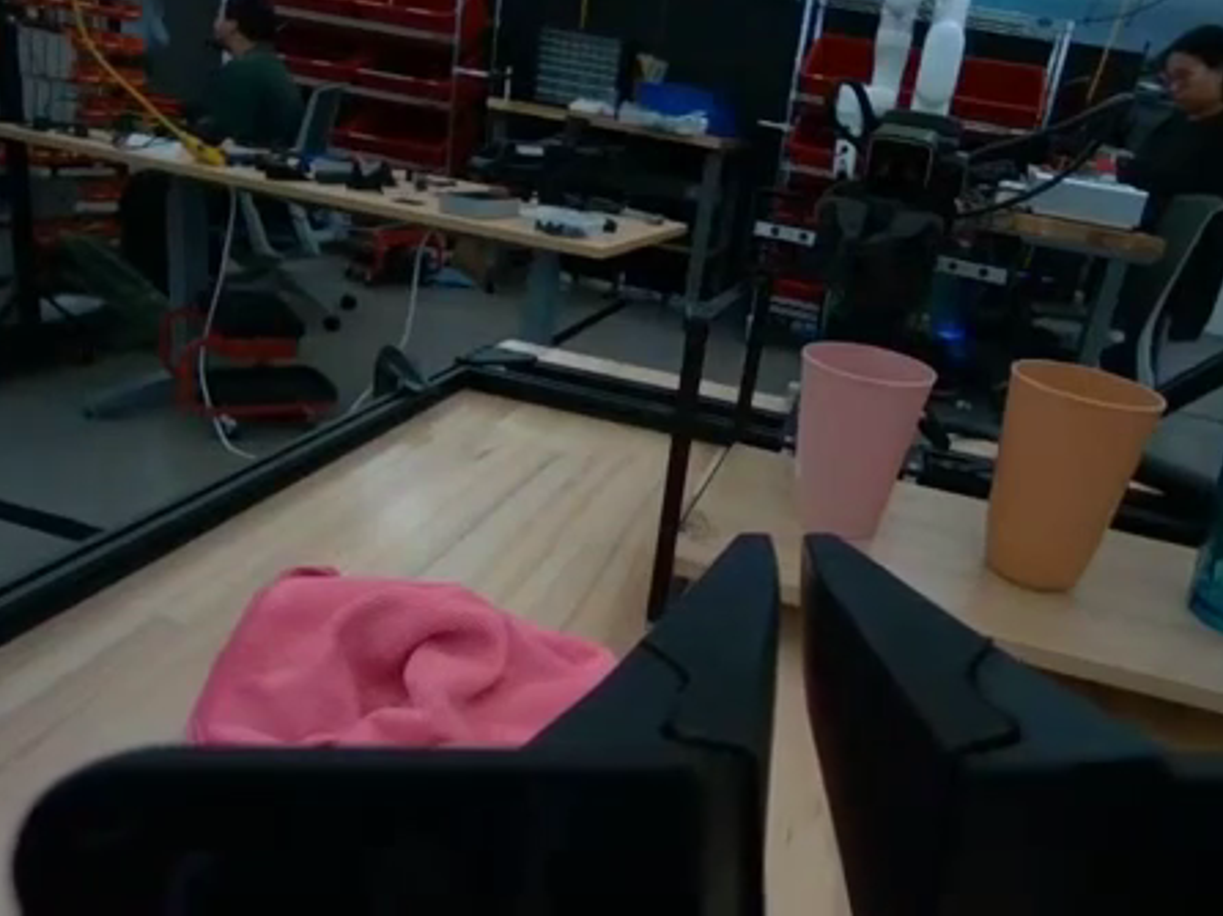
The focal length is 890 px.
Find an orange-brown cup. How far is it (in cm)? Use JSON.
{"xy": [1081, 418], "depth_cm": 47.8}
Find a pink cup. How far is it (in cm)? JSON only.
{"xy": [862, 385], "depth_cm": 50.8}
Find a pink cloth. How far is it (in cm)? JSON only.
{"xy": [368, 659], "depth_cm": 40.0}
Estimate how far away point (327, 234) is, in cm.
286.5
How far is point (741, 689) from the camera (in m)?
0.068
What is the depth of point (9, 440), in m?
2.229
